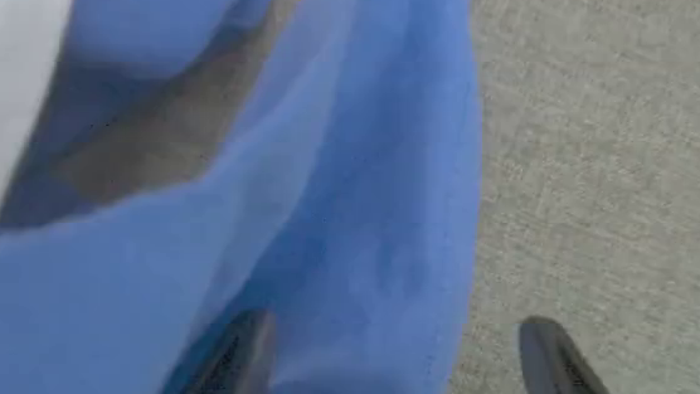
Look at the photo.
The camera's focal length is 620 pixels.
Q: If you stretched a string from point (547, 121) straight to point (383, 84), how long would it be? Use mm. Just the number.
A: 36
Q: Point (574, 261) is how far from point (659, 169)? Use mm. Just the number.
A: 26
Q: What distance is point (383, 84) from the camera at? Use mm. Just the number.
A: 113
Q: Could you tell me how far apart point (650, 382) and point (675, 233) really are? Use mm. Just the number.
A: 30
